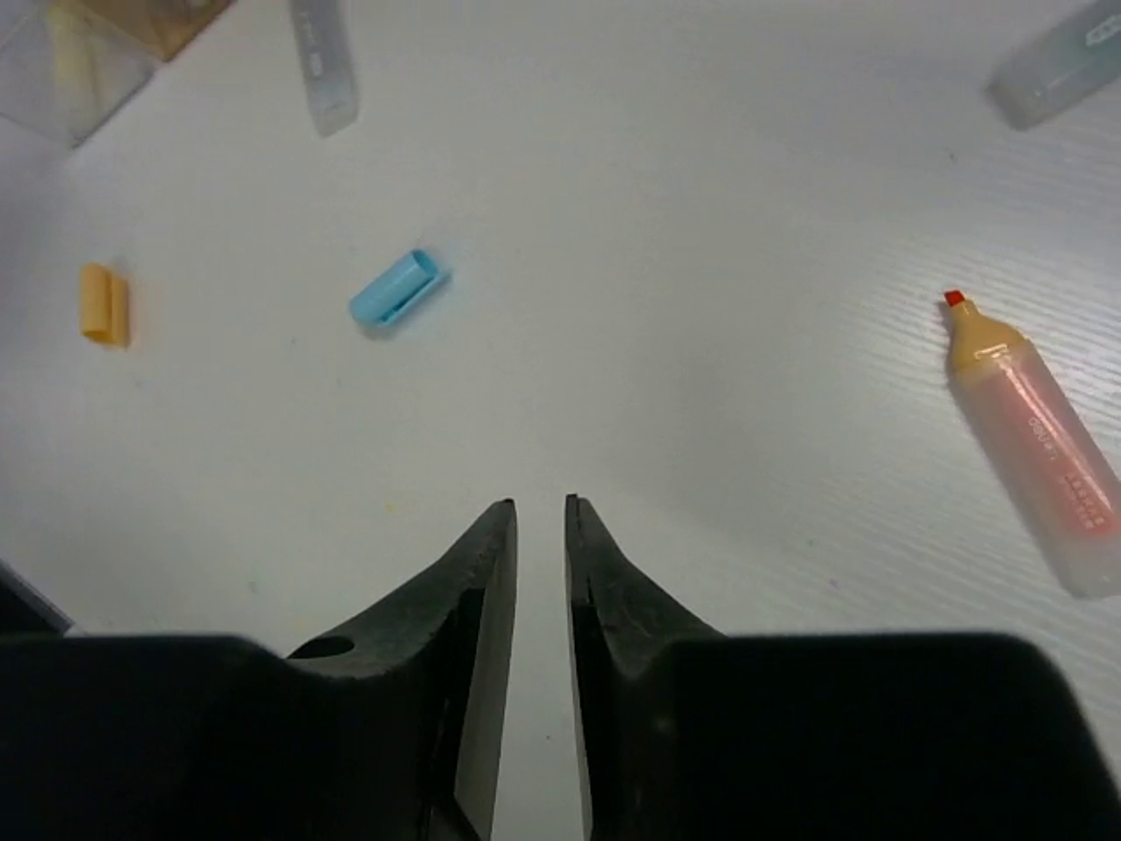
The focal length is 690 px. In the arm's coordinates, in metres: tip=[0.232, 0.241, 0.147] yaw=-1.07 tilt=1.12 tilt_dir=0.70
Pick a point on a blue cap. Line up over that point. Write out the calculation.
Blue cap: at (414, 275)
Where the gripper would land: (676, 535)
Error right in the image ≈ -0.101 m
Error up in the image ≈ 0.110 m
Image right, in the arm's axes = (cos(yaw), sin(yaw)) = (cos(-1.07), sin(-1.07)) = (0.480, -0.877)
Image up, in the arm's axes = (-sin(yaw), cos(yaw)) = (0.877, 0.480)
Move = error right × image right + error up × image up = -0.101 × (0.480, -0.877) + 0.110 × (0.877, 0.480) = (0.048, 0.141) m
New position = tip + move = (0.232, 0.241) + (0.048, 0.141) = (0.280, 0.382) m
Length of the move = √(0.048² + 0.141²) = 0.149 m
Lined up before the move (within 0.02 m)? 0.149 ≥ 0.02, so no
